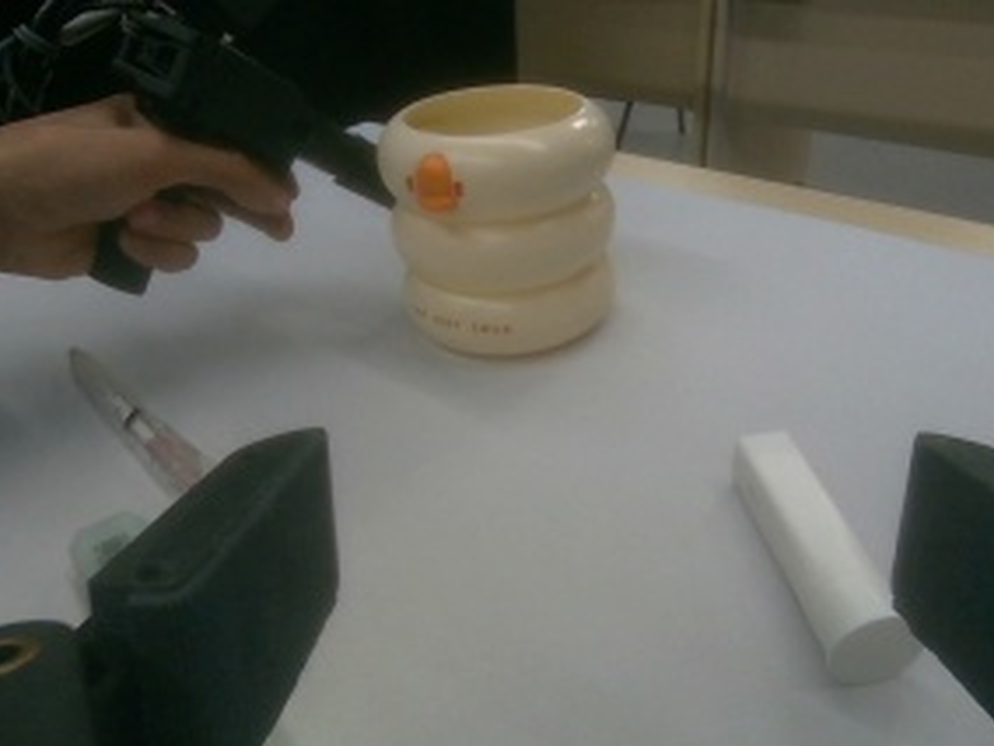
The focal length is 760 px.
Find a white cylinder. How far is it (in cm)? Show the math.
Location: (841, 590)
Edges: (784, 573), (856, 537)
Apparent span = sqrt((856 - 784)^2 + (573 - 537)^2) = 80 px
Real span ≈ 2.3 cm
Depth = focal length * real span / apparent span = 760 * 2.3 / 80 = 21.8 cm
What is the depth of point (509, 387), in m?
0.331
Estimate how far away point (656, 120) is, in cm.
226.0
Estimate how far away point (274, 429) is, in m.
0.317
